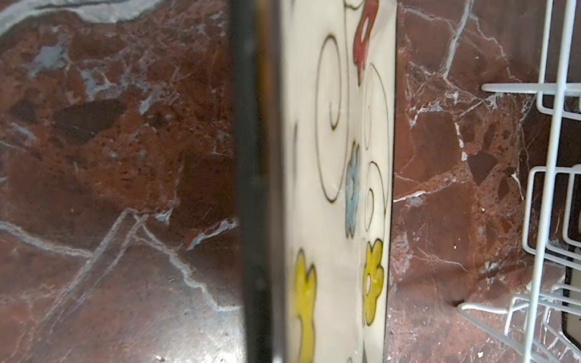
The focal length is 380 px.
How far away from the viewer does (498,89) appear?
26.8cm

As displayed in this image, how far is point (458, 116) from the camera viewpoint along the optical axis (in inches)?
10.32

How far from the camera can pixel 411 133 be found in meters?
0.245

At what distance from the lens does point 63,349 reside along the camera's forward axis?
0.168 meters

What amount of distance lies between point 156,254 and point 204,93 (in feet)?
0.245

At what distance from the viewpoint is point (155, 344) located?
18.7 centimetres

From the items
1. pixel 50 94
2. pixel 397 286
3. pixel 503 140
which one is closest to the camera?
pixel 50 94

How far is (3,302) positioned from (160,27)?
12.6cm

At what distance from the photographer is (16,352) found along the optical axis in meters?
0.160

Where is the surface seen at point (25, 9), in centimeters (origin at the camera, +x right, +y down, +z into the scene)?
(-10.0, -6.1, 14.5)

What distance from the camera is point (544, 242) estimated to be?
21.7 centimetres

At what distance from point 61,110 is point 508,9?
282 millimetres

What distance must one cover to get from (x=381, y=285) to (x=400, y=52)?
12.9cm

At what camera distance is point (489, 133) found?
0.279 m

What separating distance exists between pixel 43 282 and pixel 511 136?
12.16 inches

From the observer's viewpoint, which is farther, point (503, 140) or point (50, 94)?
point (503, 140)

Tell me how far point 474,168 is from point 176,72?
21.4 cm

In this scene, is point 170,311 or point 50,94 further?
point 170,311

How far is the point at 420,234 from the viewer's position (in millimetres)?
262

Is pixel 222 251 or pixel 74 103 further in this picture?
pixel 222 251

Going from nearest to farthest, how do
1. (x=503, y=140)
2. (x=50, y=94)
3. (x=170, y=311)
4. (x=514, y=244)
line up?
(x=50, y=94) → (x=170, y=311) → (x=503, y=140) → (x=514, y=244)

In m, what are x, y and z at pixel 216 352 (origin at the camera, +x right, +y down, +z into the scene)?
(-0.040, 0.085, 0.203)

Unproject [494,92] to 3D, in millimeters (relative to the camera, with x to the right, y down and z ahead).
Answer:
(146, -59, 276)
